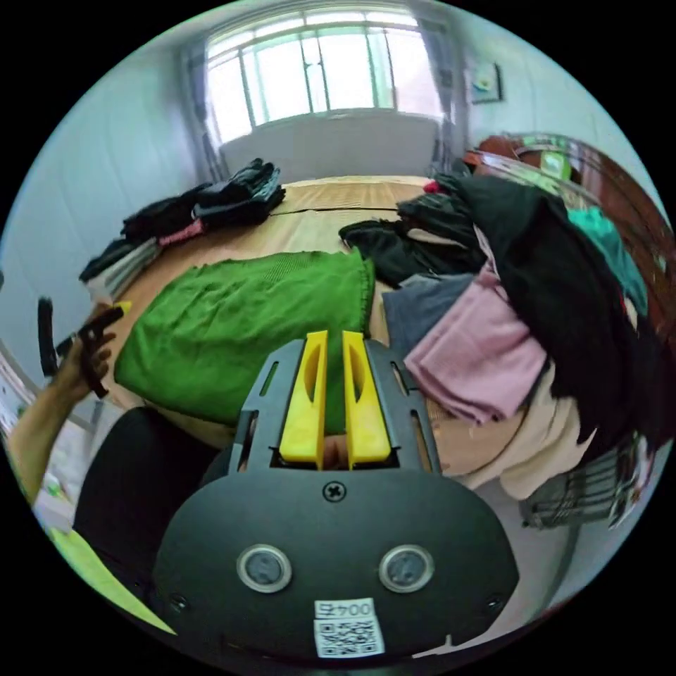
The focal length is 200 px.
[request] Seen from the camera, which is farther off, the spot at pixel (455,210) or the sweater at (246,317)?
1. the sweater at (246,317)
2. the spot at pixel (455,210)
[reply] 2. the spot at pixel (455,210)
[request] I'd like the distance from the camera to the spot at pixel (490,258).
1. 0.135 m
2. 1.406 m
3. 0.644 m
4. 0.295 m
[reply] 4. 0.295 m
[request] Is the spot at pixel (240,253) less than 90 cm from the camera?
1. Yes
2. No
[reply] 1. Yes
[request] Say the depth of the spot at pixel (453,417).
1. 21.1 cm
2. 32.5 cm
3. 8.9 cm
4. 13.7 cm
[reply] 1. 21.1 cm
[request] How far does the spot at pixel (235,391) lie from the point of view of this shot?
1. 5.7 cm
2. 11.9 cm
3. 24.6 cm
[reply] 3. 24.6 cm
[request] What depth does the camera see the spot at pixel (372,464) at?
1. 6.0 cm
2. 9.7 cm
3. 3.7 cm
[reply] 1. 6.0 cm
